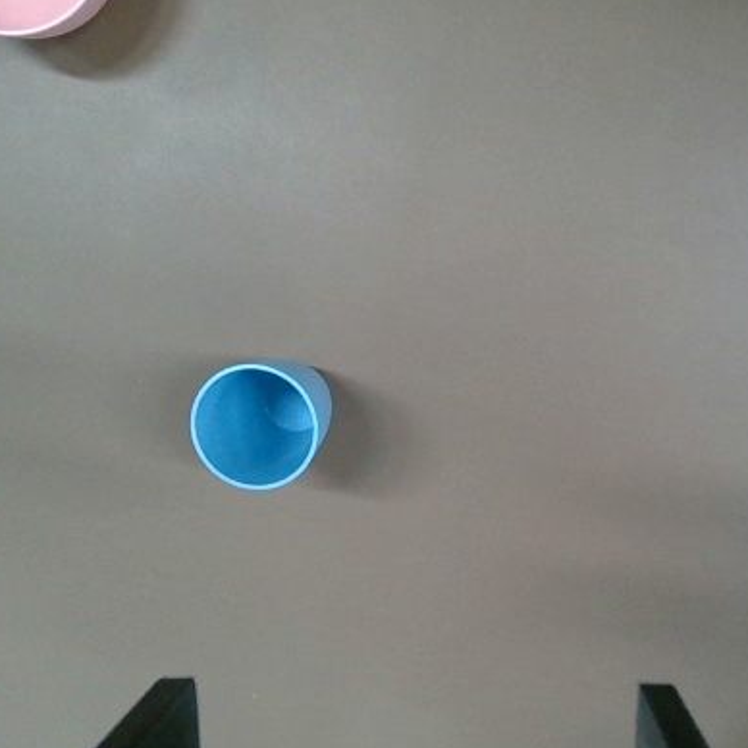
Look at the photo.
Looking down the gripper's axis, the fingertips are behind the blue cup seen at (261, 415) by 38.3 centimetres.
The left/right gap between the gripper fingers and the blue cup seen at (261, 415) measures 13.9 centimetres to the left.
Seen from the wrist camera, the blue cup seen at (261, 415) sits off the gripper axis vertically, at 2.6 centimetres up.
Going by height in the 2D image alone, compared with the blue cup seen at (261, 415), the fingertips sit lower.
